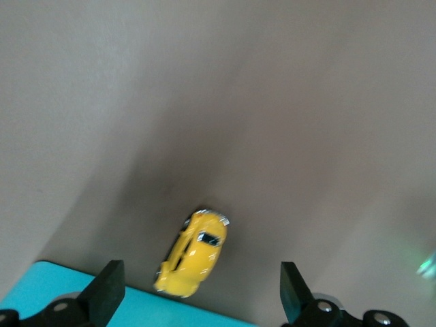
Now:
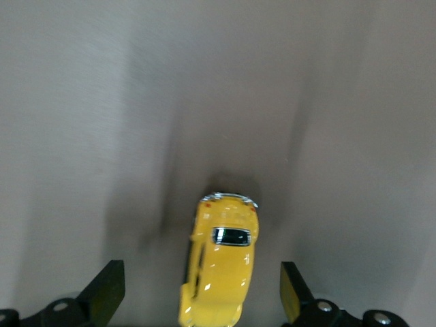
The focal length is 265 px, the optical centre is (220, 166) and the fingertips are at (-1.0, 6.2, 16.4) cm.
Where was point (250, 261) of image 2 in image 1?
[214, 257]
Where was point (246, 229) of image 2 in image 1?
[218, 237]
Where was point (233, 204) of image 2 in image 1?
[214, 219]
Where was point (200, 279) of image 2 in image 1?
[182, 260]
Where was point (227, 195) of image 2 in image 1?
[212, 212]
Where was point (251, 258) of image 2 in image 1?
[216, 255]
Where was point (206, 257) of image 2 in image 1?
[191, 247]
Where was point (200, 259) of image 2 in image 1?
[186, 248]
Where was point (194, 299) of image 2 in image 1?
[173, 271]
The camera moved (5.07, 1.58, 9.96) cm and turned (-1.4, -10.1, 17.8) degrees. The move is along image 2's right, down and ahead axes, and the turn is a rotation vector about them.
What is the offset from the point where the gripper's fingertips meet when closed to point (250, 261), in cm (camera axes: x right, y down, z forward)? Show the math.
Match in image 1: (214, 257)
Lens distortion: small
With the camera's turn undone = (214, 257) rotated by (1.4, 10.1, -17.8) degrees = (288, 242)
Parallax in x = 288 − 250 = 38 px
Pixels from centre = 288 − 220 = 68 px
Depth = (focal length × move right − pixels from centre × move ahead) ÷ parallax = (265 × 5.07 − 68 × 9.96) ÷ 38 = (1343.55 − 677.28) ÷ 38 = 666.27 ÷ 38 = 17.5 cm
Right of the camera = (x − centre x) × depth ÷ focal length = (250 − 220) × 17.5 ÷ 265 = 2.0 cm
Down from the camera = (y − centre y) × depth ÷ focal length = (261 − 166) × 17.5 ÷ 265 = 6.3 cm
From the fingertips = (right, down, depth) − fingertips = (2.0, 6.3, 17.5) − (-1.0, 6.2, 16.4) = (3.0, 0.1, 1.1) cm
Between the fingers? maybe
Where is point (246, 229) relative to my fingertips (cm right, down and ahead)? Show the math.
Match in image 1: (218, 237)
Lens distortion: small
With the camera's turn undone = (218, 237) rotated by (1.4, 10.1, -17.8) degrees = (286, 222)
Parallax in x = 286 − 246 = 40 px
Pixels from centre = 286 − 220 = 66 px
Depth = (focal length × move right − pixels from centre × move ahead) ÷ parallax = (265 × 5.07 − 66 × 9.96) ÷ 40 = (1343.55 − 657.36) ÷ 40 = 686.19 ÷ 40 = 17.2 cm
Right of the camera = (x − centre x) × depth ÷ focal length = (246 − 220) × 17.2 ÷ 265 = 1.7 cm
Down from the camera = (y − centre y) × depth ÷ focal length = (229 − 166) × 17.2 ÷ 265 = 4.1 cm
From the fingertips = (right, down, depth) − fingertips = (1.7, 4.1, 17.2) − (-1.0, 6.2, 16.4) = (2.7, -2.1, 0.8) cm
Between the fingers? no
